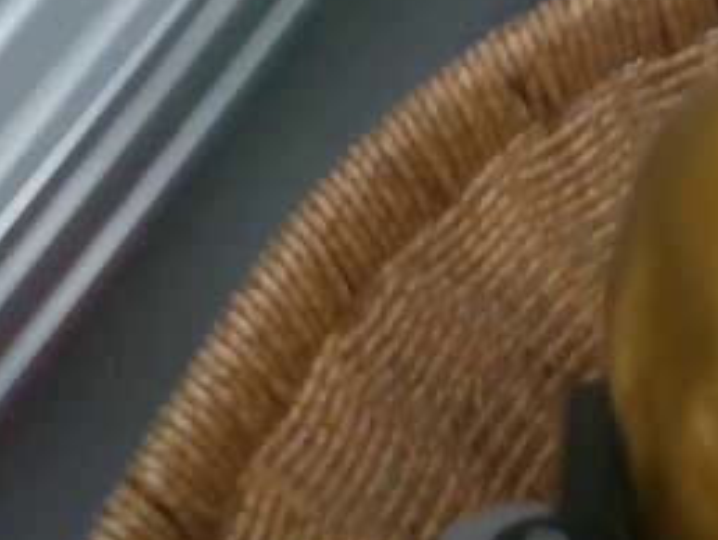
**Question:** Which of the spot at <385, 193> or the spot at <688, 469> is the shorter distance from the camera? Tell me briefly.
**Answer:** The spot at <688, 469>, I think.

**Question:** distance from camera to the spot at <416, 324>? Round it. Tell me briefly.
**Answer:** Estimated at 31 cm.

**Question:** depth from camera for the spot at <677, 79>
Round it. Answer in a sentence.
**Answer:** The spot at <677, 79> sits about 32 cm away.

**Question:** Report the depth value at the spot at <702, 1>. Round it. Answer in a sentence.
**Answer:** I'd estimate 31 cm.

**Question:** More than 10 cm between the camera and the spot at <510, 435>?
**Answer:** Yes.

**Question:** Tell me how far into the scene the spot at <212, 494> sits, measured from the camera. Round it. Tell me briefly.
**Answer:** Roughly 30 cm from the viewpoint.

